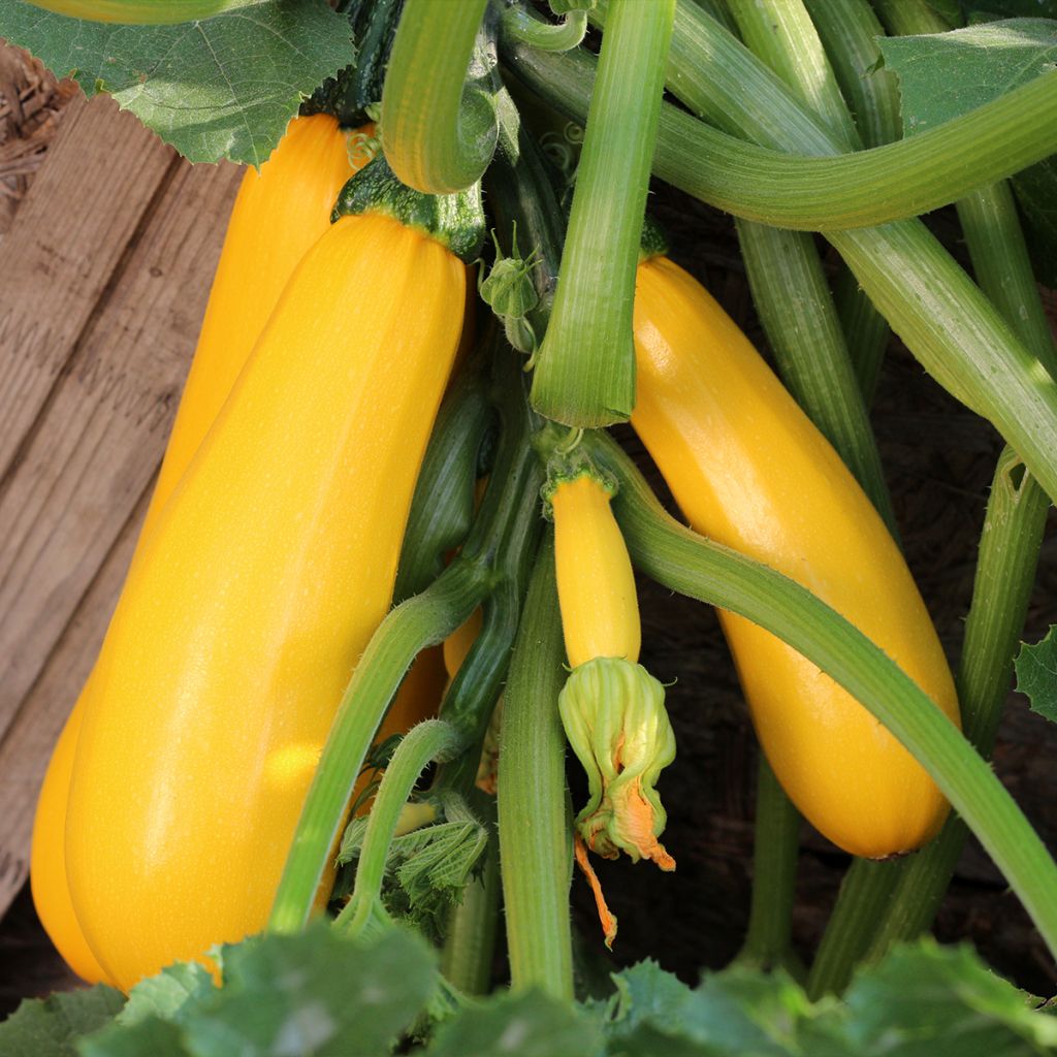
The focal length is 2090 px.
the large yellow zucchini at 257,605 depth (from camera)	0.56 meters
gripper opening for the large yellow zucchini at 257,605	0.06 meters
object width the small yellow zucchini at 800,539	0.05 meters
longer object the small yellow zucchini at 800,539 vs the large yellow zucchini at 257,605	the large yellow zucchini
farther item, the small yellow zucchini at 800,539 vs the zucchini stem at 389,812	the small yellow zucchini
